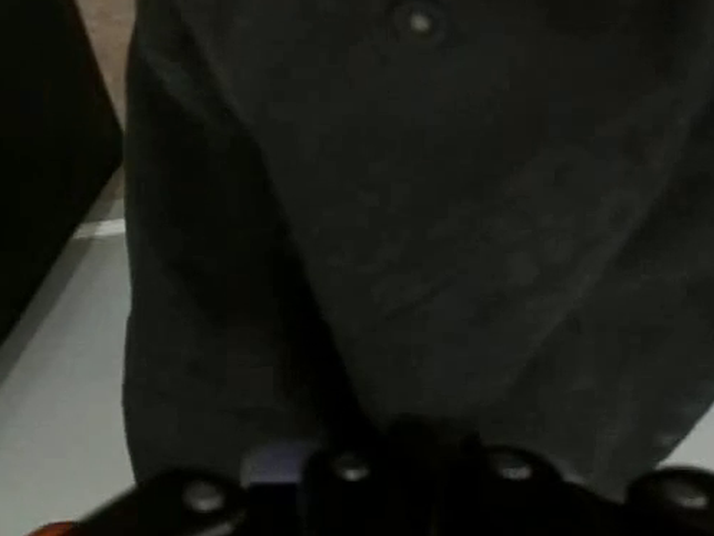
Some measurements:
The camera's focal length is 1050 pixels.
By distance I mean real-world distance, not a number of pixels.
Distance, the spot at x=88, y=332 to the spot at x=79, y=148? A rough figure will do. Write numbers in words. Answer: One foot.
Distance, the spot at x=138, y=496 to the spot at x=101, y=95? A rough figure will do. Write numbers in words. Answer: Five feet.
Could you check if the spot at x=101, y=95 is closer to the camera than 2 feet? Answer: No.
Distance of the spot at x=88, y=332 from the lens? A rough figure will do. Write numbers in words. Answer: Five feet.
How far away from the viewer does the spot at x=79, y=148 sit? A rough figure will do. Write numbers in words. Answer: Five feet.
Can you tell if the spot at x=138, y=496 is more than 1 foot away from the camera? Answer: No.
